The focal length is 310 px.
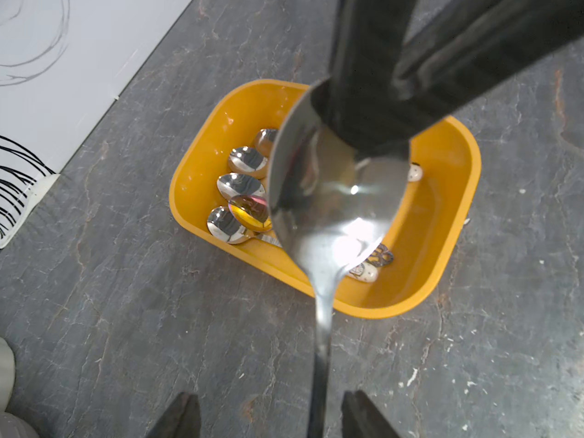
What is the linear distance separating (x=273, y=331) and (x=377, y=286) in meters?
0.099

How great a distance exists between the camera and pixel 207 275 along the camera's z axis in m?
0.318

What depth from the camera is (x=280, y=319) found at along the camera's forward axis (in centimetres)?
28.0

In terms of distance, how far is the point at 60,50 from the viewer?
1.444ft

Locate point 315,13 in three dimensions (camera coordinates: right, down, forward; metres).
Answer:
(0.031, -0.266, 0.440)

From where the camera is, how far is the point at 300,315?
27.8cm

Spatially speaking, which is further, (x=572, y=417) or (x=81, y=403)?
(x=81, y=403)

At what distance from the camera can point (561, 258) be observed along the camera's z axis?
249mm

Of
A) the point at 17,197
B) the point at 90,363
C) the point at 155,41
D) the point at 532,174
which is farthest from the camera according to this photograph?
the point at 155,41

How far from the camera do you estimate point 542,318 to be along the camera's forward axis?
236mm

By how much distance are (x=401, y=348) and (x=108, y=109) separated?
0.560 meters

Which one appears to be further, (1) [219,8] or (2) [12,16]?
(1) [219,8]

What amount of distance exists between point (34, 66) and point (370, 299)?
53.7 cm

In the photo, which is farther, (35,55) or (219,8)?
(219,8)

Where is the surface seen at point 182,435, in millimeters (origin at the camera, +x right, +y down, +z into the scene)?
(-28, 51, 74)

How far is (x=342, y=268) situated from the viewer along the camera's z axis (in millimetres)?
80

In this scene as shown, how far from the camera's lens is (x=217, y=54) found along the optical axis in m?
0.464

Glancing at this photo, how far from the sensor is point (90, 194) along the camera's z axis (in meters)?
0.416

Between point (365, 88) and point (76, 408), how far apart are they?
389mm

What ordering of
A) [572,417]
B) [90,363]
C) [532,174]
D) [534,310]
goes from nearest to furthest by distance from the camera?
[572,417] < [534,310] < [532,174] < [90,363]

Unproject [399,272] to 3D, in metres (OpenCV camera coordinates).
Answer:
(0.090, 0.043, 0.268)

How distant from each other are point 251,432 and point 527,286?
0.243 metres

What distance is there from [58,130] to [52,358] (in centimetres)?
33.1
